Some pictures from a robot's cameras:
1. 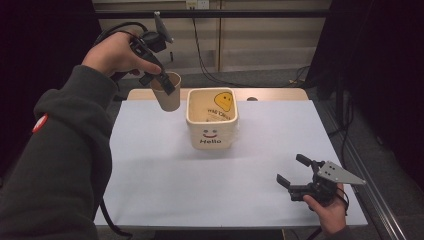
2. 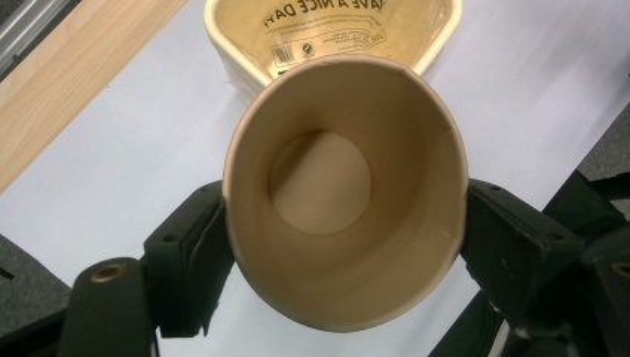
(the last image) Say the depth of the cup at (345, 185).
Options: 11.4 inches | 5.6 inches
5.6 inches
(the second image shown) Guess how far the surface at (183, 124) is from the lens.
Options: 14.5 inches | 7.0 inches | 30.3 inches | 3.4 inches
14.5 inches
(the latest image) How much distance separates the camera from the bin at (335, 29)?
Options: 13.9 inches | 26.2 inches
13.9 inches
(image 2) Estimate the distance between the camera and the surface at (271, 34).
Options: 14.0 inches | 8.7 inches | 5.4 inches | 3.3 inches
14.0 inches
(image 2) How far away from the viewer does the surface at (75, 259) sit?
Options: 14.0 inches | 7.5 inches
14.0 inches
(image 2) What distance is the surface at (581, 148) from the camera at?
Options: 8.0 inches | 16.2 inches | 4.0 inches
16.2 inches
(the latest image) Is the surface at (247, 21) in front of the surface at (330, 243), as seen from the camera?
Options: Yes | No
No
